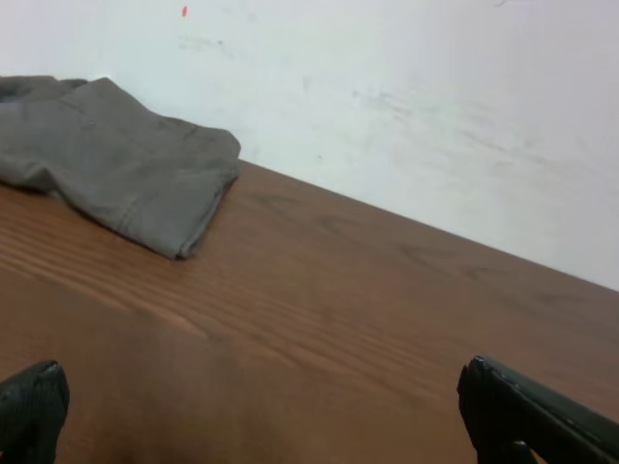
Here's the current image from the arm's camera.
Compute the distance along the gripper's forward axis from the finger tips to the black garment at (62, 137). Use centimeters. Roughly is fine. About 37cm, forward only.
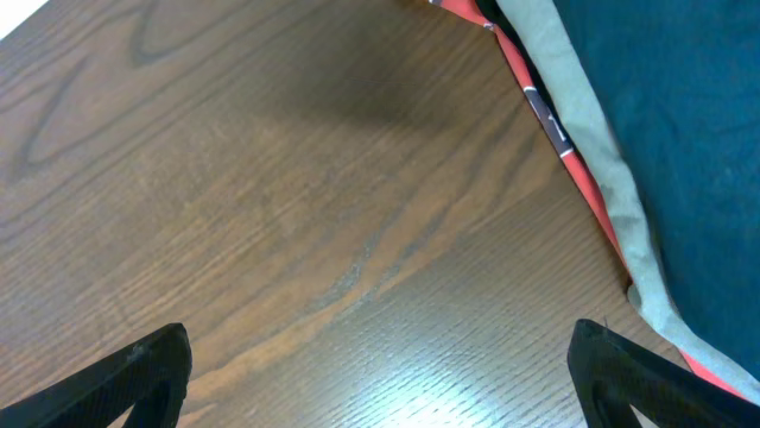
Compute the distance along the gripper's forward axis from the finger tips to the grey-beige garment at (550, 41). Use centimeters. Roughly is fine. About 15cm, forward only.
